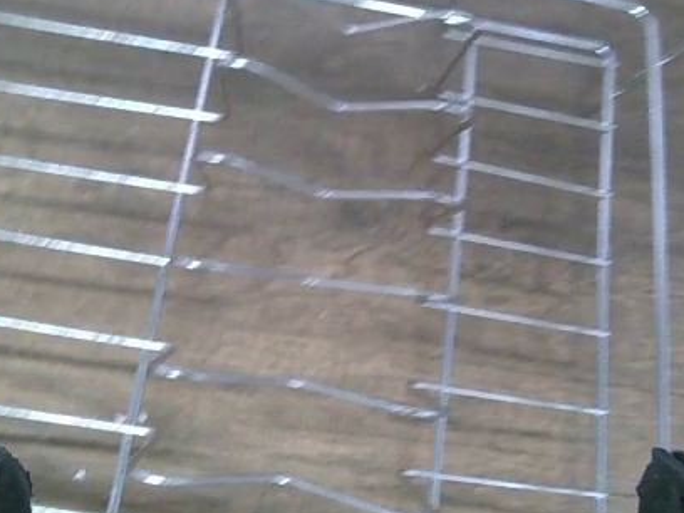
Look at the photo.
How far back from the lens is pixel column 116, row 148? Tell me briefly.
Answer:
Relative to the camera, pixel column 116, row 148 sits at a depth of 279 millimeters.
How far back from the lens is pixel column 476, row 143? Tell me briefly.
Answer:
Relative to the camera, pixel column 476, row 143 sits at a depth of 304 millimeters.
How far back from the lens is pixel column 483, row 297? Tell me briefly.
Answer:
Relative to the camera, pixel column 483, row 297 sits at a depth of 283 millimeters.
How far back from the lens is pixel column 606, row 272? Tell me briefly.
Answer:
Relative to the camera, pixel column 606, row 272 sits at a depth of 294 millimeters.
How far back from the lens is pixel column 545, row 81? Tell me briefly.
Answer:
Relative to the camera, pixel column 545, row 81 sits at a depth of 319 millimeters.
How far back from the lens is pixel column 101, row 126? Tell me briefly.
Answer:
Relative to the camera, pixel column 101, row 126 sits at a depth of 281 millimeters.
